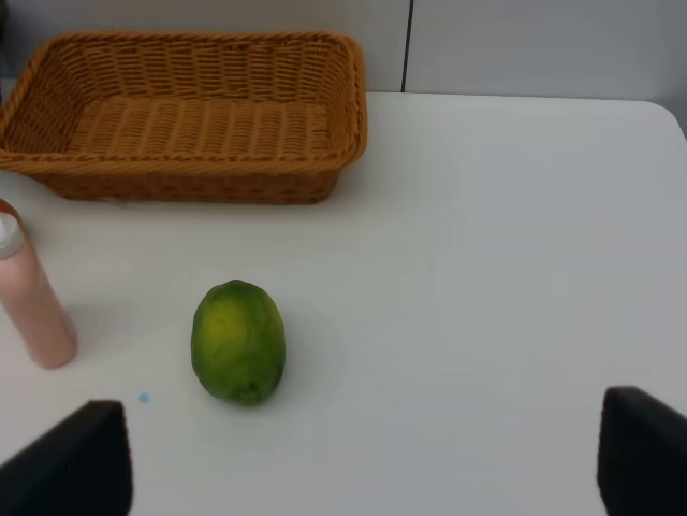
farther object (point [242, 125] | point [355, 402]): point [242, 125]
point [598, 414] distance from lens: 42.3 centimeters
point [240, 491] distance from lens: 38.5 centimeters
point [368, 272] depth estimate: 50.4 centimeters
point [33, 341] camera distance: 41.5 centimeters
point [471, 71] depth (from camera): 64.9 centimeters
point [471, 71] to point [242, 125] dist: 23.2 centimeters
